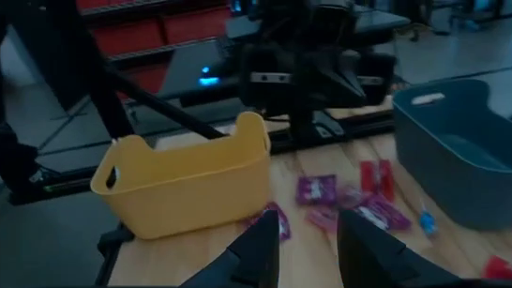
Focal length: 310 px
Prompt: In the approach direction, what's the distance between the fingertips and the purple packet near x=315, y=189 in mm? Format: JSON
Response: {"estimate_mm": 392}

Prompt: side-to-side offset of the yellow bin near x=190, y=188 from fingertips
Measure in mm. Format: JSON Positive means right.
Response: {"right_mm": -130}

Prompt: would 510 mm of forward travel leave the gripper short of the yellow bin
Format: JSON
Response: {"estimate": false}

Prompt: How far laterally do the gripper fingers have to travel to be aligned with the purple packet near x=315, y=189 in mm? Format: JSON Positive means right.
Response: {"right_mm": 61}

